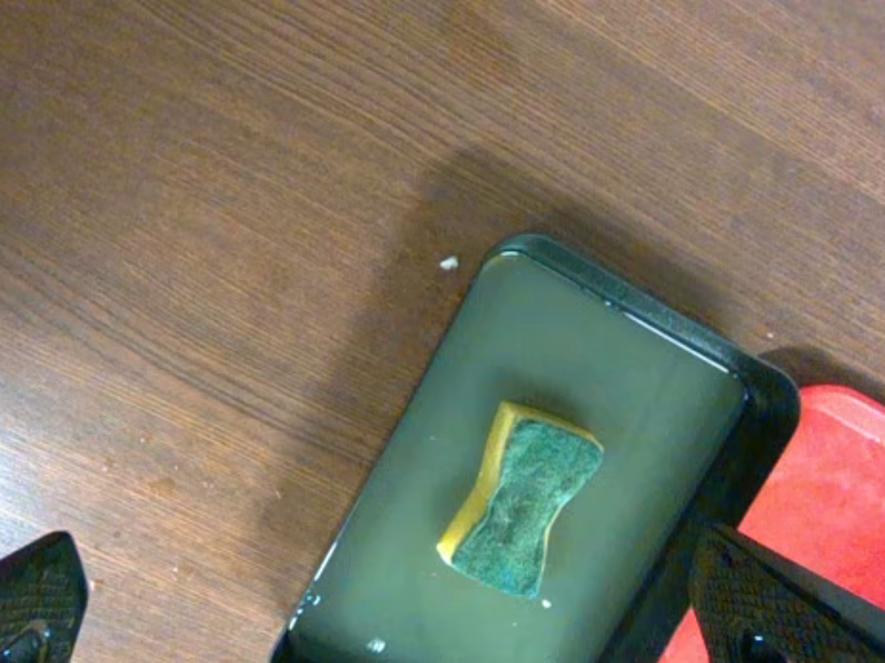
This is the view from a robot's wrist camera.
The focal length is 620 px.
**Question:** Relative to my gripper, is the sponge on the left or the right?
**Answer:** Right

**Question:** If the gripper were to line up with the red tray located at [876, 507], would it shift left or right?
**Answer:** Right

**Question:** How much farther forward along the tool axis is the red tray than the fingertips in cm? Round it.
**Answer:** 22 cm

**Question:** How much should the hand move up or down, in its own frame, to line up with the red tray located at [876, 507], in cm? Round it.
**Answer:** Down 18 cm

